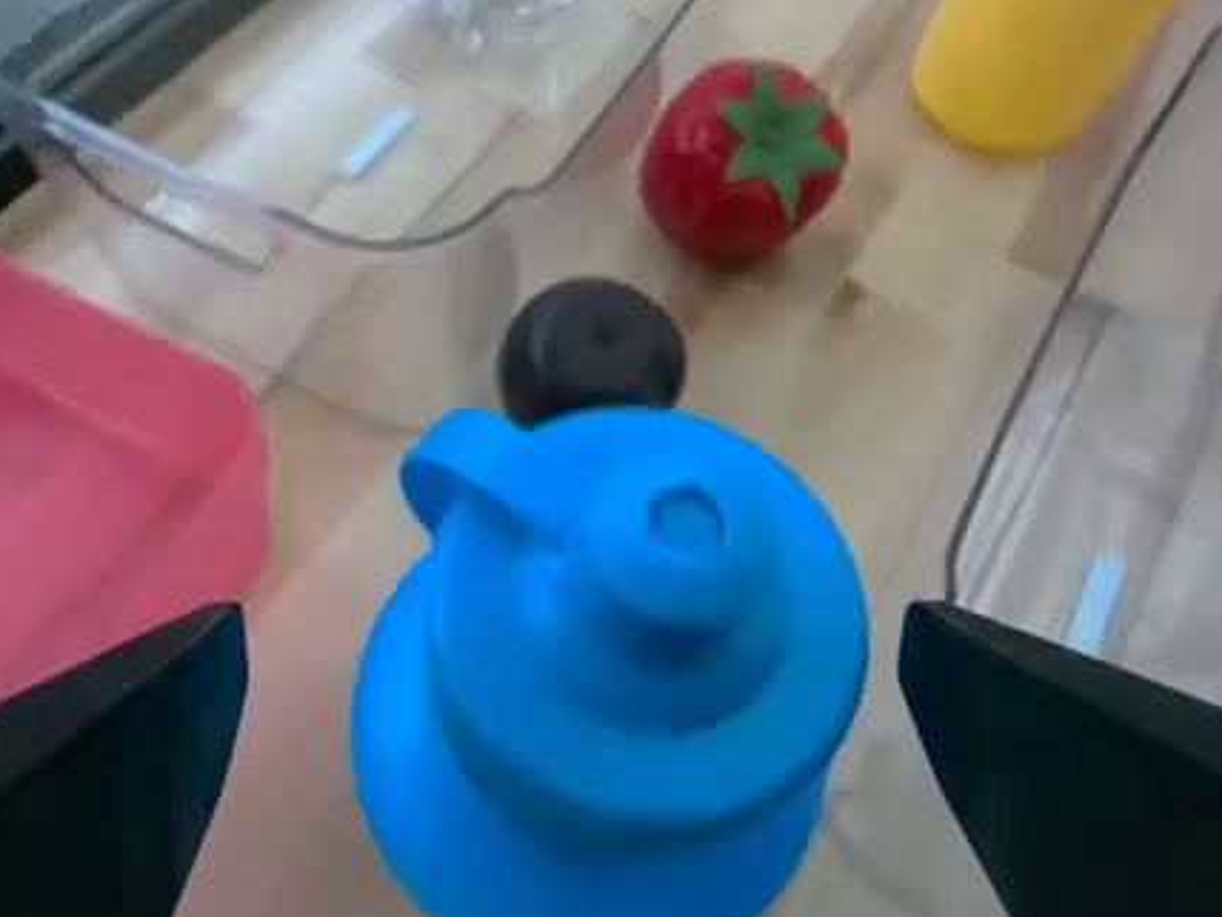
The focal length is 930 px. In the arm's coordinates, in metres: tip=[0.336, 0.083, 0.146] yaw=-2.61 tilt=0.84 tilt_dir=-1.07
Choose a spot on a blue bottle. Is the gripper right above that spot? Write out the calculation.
Blue bottle: at (618, 655)
Spot straight below the gripper: (581, 635)
Offset right in the picture ≈ 0.000 m
Offset up in the picture ≈ -0.009 m
Picture right, in the arm's axes = (cos(yaw), sin(yaw)) = (cos(-2.61), sin(-2.61)) = (-0.862, -0.507)
Picture up, in the arm's axes = (-sin(yaw), cos(yaw)) = (0.507, -0.862)
Move = offset right × picture right + offset up × picture up = 0.000 × (-0.862, -0.507) + (-0.009) × (0.507, -0.862) = (-0.005, 0.008) m
New position = tip + move = (0.336, 0.083) + (-0.005, 0.008) = (0.331, 0.091) m
Length of the move = √((-0.005)² + 0.008²) = 0.009 m
Lined up (within 0.02 m)? 0.009 < 0.02, so yes
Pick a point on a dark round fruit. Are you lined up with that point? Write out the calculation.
Dark round fruit: at (592, 347)
Spot straight below the gripper: (581, 635)
Offset right in the picture ≈ 0.020 m
Offset up in the picture ≈ 0.121 m
Picture right, in the arm's axes = (cos(yaw), sin(yaw)) = (cos(-2.61), sin(-2.61)) = (-0.862, -0.507)
Picture up, in the arm's axes = (-sin(yaw), cos(yaw)) = (0.507, -0.862)
Move = offset right × picture right + offset up × picture up = 0.020 × (-0.862, -0.507) + 0.121 × (0.507, -0.862) = (0.044, -0.114) m
New position = tip + move = (0.336, 0.083) + (0.044, -0.114) = (0.380, -0.031) m
Length of the move = √(0.044² + (-0.114)²) = 0.122 m
Lined up (within 0.02 m)? 0.122 ≥ 0.02, so no
